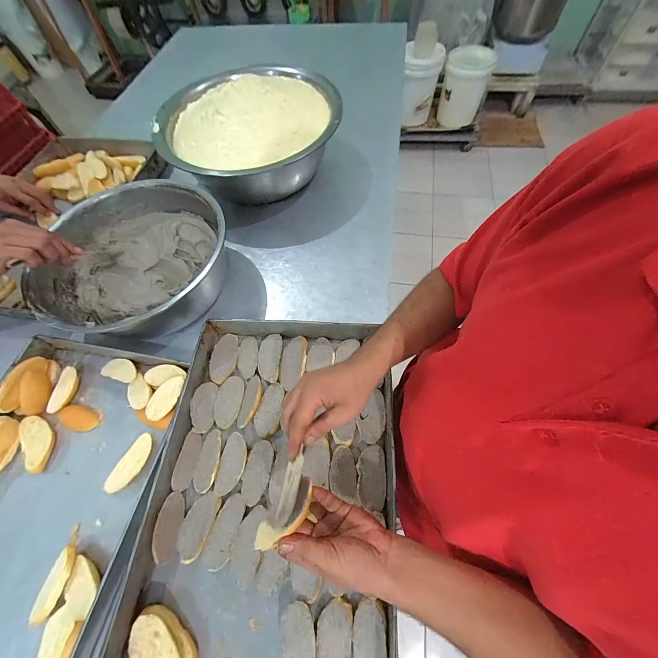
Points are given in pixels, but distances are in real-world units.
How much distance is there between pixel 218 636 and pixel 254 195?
85.7 cm

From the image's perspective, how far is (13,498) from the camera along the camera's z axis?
493 millimetres

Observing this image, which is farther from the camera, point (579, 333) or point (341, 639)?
point (341, 639)

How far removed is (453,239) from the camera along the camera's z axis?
172.8 centimetres

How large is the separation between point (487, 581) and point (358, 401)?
22.5 cm

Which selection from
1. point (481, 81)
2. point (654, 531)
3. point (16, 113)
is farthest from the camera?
point (481, 81)

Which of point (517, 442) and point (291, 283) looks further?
point (291, 283)

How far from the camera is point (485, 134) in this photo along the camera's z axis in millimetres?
1976

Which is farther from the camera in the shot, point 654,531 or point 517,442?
point 517,442

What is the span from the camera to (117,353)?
58.0cm

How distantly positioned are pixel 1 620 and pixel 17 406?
0.33 meters

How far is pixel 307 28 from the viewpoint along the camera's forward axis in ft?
3.82

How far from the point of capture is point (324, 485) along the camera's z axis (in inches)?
18.67

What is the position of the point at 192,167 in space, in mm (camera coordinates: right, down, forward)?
(-310, -367, 659)

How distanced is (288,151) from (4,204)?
75.0cm

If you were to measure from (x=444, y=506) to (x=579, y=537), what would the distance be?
162 millimetres

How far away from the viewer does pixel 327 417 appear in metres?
0.36

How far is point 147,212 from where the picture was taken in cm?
69.7

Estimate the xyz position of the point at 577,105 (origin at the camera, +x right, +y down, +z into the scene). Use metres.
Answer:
(1.671, -1.506, 1.952)

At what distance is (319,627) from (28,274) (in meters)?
0.78

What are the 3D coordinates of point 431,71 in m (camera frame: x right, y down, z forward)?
(0.608, -1.523, 1.712)

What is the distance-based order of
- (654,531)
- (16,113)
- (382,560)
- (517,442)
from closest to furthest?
(654,531) < (517,442) < (382,560) < (16,113)

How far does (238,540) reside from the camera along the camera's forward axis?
0.44 meters
